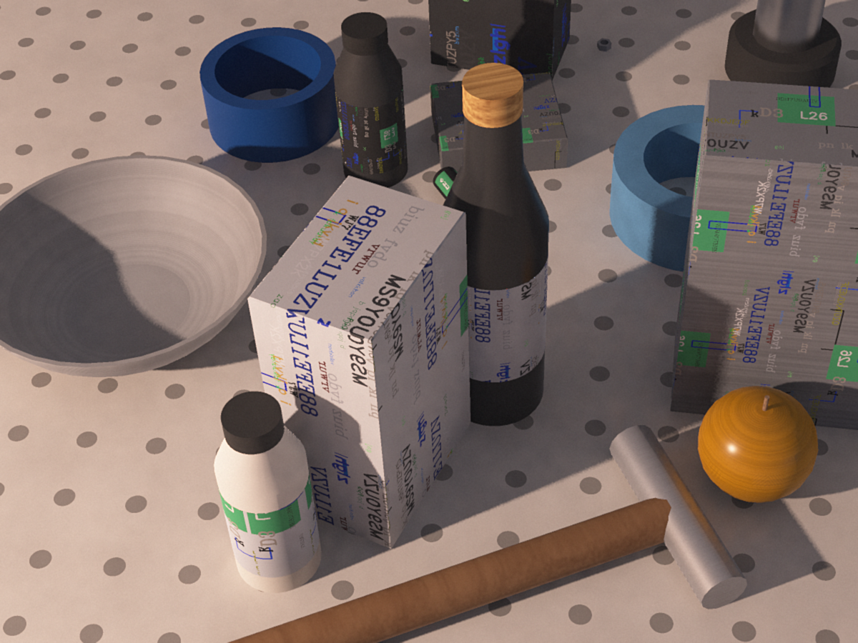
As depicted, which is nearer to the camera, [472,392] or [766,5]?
[472,392]

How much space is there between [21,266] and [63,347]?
6.8cm

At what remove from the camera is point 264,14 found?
115.6 cm

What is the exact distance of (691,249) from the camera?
762 millimetres

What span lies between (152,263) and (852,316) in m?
0.451

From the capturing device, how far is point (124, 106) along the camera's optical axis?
1.080m

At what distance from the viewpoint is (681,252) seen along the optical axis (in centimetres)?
92.7

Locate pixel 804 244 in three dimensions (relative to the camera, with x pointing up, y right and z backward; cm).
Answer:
(4.0, 19.4, -74.5)

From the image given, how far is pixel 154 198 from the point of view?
965mm

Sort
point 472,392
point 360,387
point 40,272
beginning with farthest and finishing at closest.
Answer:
point 40,272, point 472,392, point 360,387

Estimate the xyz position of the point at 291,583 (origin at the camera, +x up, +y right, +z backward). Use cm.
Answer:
(-14.1, -7.4, -77.7)

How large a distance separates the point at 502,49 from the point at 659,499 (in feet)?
1.379

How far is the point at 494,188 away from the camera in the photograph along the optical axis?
29.01 inches

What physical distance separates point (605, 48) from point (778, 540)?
45.6 cm

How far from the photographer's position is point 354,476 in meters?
0.763

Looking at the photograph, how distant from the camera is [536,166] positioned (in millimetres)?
1009
